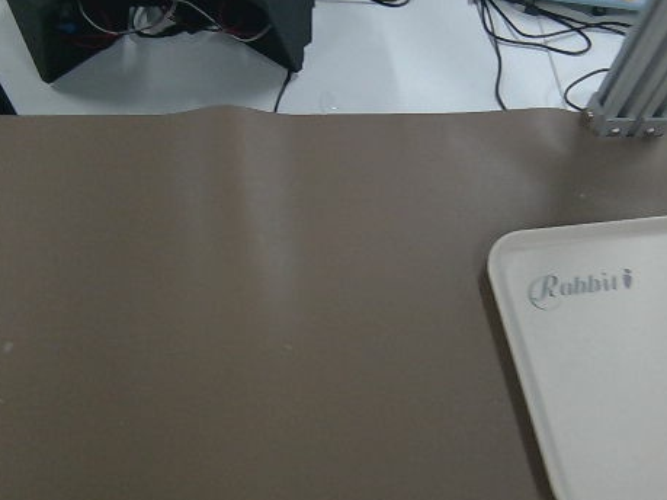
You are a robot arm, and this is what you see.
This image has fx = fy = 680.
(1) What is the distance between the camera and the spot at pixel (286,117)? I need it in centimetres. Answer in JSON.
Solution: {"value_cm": 57.7}
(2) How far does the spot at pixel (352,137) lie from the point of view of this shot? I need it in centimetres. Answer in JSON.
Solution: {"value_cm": 57.1}
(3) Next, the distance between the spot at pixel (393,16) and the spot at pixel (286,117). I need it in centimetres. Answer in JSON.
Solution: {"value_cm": 29.1}
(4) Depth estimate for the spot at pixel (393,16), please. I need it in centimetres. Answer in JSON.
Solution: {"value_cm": 79.3}
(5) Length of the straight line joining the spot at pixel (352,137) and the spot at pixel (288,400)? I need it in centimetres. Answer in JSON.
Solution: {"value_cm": 23.1}
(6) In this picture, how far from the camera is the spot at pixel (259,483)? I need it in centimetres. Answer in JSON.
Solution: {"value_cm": 43.4}
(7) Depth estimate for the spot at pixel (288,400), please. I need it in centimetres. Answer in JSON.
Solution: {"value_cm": 46.0}
